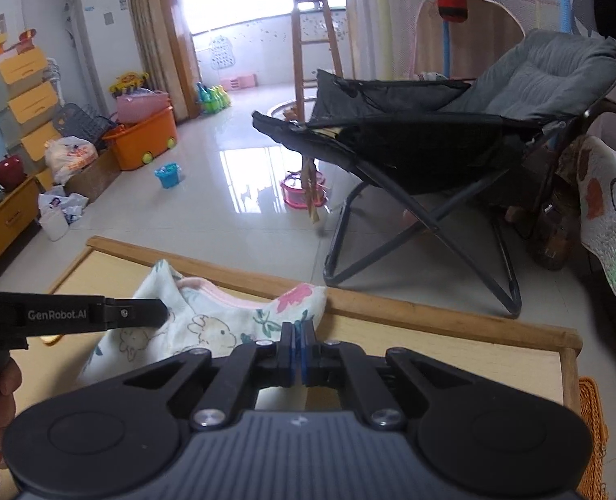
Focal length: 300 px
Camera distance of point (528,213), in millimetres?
876 millimetres

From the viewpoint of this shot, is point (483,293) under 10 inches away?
no

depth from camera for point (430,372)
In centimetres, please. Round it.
7 centimetres

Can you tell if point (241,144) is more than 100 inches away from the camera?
no

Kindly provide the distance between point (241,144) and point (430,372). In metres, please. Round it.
1.96 metres

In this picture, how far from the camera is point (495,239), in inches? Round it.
35 inches

